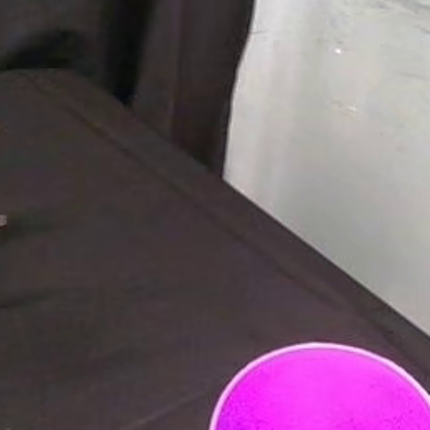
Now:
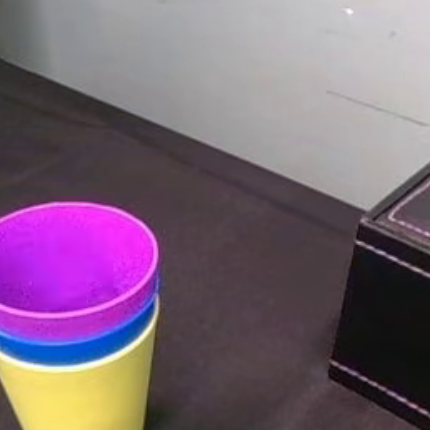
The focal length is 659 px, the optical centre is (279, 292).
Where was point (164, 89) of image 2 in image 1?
[379, 224]
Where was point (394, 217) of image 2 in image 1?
out of view
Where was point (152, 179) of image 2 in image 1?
hidden
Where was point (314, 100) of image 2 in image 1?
out of view
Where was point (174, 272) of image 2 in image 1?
out of view
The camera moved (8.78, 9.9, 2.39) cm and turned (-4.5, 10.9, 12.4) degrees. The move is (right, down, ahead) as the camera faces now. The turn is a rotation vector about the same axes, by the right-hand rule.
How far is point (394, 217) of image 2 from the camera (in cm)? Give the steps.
Same point in image 1: out of view, so can't triangulate
Depth by eye ≈ 27.4 cm
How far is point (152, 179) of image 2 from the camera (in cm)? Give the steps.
Same point in image 1: hidden, so can't triangulate
Depth by eye ≈ 46.1 cm
